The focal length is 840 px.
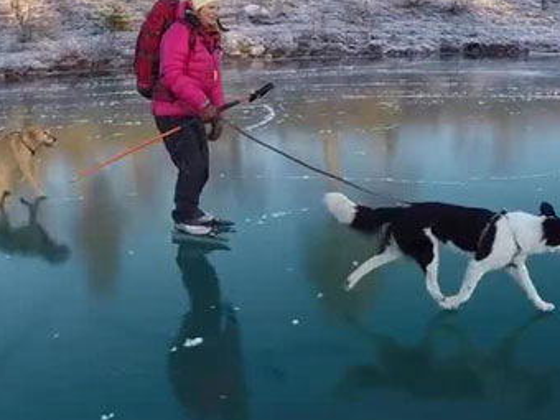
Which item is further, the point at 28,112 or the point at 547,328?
the point at 28,112

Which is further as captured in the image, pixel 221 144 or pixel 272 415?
pixel 221 144

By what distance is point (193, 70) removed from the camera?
22.1ft

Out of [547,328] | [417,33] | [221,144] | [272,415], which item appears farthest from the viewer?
[417,33]

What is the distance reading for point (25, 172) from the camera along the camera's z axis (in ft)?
28.0

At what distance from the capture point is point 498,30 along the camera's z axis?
1109 inches

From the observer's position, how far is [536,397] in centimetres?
401

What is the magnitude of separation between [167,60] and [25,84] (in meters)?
15.4

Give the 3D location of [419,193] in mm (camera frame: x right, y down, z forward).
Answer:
(1381, -164, 8197)

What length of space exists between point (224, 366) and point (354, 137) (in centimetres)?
718

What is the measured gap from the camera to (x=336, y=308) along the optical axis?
528cm

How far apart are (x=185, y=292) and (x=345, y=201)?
4.06 feet

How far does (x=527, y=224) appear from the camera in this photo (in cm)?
496

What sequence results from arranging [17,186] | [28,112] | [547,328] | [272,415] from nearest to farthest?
[272,415] < [547,328] < [17,186] < [28,112]

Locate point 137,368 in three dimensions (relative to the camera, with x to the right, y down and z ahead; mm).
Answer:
(-743, 836, 4580)

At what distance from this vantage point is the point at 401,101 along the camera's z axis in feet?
49.5

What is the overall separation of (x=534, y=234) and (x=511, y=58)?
2166cm

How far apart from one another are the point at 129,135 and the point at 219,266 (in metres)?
6.43

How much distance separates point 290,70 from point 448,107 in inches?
343

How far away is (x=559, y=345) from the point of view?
4567mm

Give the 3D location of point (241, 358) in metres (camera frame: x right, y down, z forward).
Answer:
(-0.20, 0.81, 4.65)

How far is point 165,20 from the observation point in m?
6.80

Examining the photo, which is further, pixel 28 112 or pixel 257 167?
pixel 28 112
